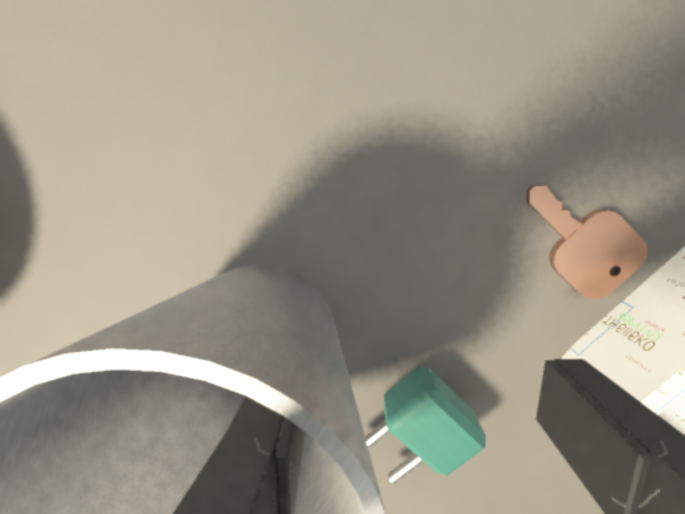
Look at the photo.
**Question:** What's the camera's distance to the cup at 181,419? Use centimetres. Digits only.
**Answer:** 12.2

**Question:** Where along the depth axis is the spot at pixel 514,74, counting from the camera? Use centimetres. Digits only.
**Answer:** 11.7

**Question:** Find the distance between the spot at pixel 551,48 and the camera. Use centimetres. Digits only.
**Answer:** 11.5

